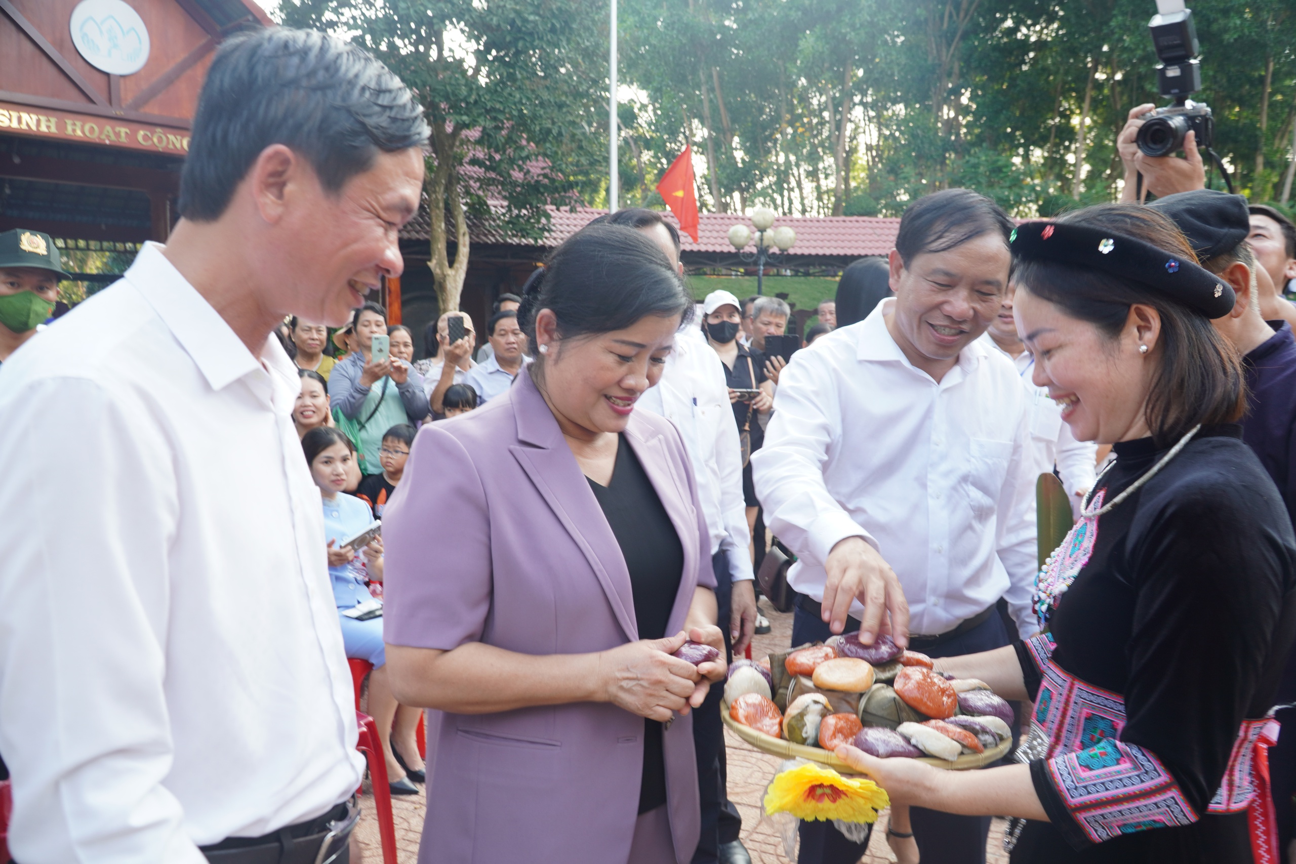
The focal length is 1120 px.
how far is it the woven bamboo tray seen at column 835, row 760 to the woman holding smartphone seen at column 354, row 594 -> 227 centimeters
Next: the woman holding smartphone seen at column 354, row 594 or the beaded necklace, which is closer to the camera? -> the beaded necklace
Can you tell how far the black beret hat seen at column 1123, row 263 is from the camera? -> 144 centimeters
how far away is the woven bamboo tray from the camera in this shot -> 155 centimeters
